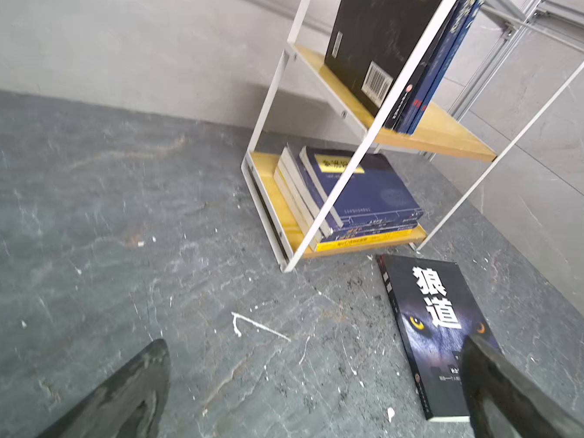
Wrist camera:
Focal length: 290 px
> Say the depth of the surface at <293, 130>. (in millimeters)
651 mm
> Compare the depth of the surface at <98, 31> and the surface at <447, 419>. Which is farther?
the surface at <98, 31>
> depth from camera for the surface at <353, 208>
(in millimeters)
384 mm
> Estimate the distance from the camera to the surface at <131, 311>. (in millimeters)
289 mm
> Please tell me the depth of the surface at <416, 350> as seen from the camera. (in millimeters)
365 mm
